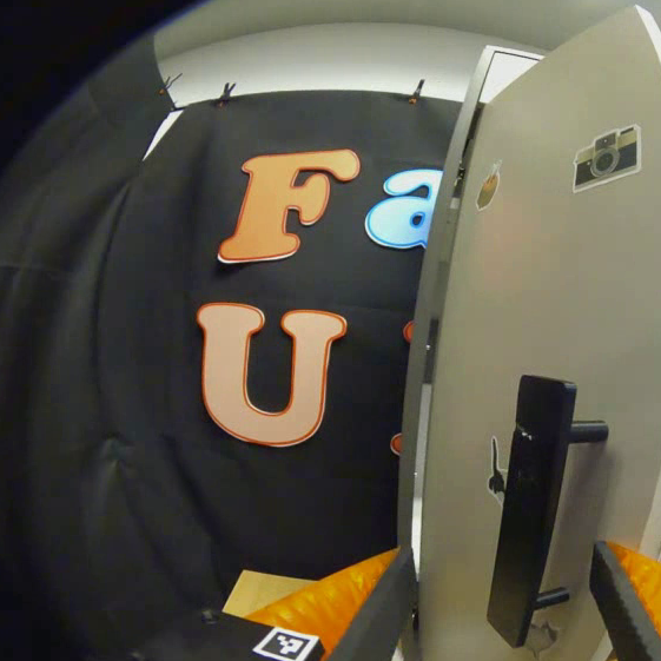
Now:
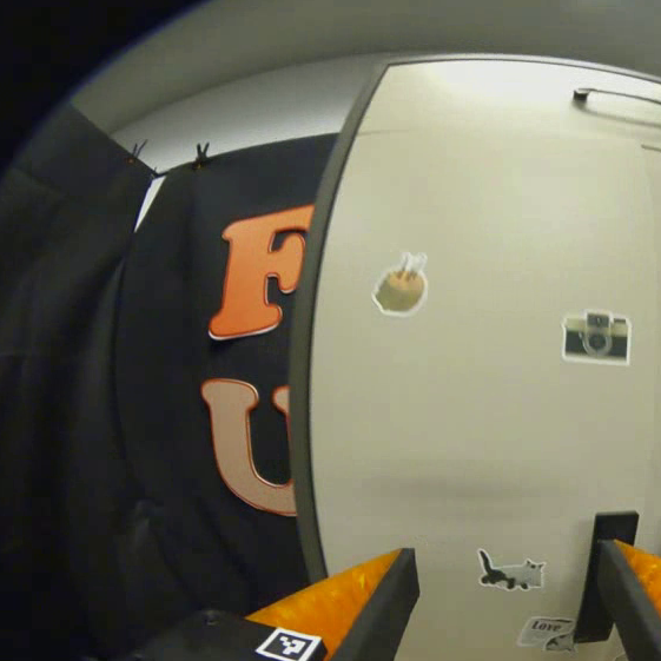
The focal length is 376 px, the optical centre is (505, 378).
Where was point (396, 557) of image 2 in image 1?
on the gripper
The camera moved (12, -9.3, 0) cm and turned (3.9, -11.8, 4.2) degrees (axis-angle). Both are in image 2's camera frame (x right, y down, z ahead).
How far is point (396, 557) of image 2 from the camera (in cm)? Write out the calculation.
Match in image 1: it moves with the camera, so can't triangulate
Estimated depth ≈ 13.4 cm
